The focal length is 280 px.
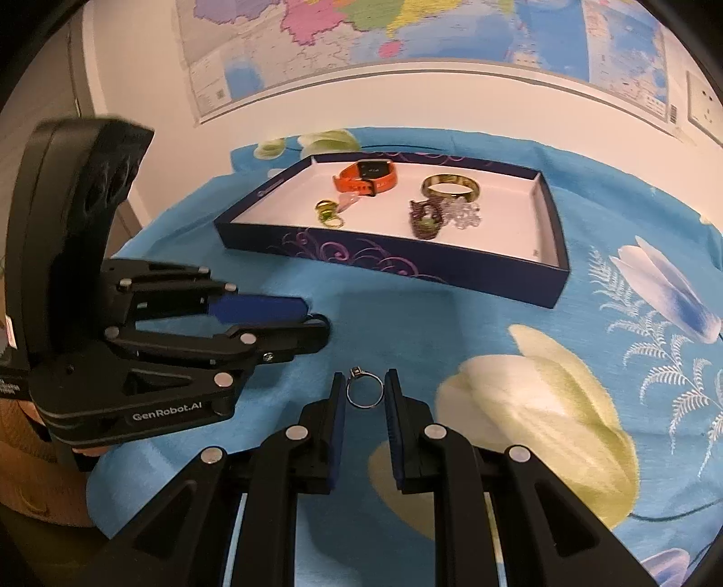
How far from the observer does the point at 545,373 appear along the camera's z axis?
0.391 feet

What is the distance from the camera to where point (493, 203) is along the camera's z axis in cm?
23.7

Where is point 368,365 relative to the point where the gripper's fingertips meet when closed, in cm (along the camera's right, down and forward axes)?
(0.2, -0.9, 1.4)

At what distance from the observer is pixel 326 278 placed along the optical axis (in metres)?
0.20

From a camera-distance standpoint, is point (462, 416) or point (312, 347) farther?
point (312, 347)

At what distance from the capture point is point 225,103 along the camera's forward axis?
1.369 feet

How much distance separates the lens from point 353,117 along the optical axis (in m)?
0.36

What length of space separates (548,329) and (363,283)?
4.86 inches

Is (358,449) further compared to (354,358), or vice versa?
(354,358)

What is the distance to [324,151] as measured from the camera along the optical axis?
0.41 metres

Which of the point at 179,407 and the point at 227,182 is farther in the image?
the point at 227,182

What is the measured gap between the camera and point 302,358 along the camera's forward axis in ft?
0.50

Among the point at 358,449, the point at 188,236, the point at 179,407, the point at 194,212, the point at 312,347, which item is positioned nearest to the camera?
the point at 179,407

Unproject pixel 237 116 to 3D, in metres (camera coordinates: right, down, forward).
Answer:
(-0.266, -0.417, 0.436)

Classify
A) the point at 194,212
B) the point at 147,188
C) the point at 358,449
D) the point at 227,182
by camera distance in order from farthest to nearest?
the point at 147,188
the point at 227,182
the point at 194,212
the point at 358,449

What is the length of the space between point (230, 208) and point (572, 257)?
32.4cm

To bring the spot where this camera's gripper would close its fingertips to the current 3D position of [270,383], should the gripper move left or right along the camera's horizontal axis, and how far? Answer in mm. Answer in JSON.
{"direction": "left", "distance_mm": 52}

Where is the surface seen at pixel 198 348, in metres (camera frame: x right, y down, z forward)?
(-0.063, 0.014, 0.093)

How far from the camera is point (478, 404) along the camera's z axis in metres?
0.12

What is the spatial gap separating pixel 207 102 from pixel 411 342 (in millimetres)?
693

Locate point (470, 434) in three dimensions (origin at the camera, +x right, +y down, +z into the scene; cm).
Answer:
(4.8, 5.5, 10.9)

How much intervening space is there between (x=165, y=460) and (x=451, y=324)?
188 mm

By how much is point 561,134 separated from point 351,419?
1.350 ft

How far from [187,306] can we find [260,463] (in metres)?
0.11

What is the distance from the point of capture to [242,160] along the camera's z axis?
0.49m

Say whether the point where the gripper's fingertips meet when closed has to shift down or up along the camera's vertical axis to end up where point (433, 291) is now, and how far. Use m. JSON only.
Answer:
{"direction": "up", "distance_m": 0.049}

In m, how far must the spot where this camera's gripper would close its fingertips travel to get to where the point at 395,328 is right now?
0.04
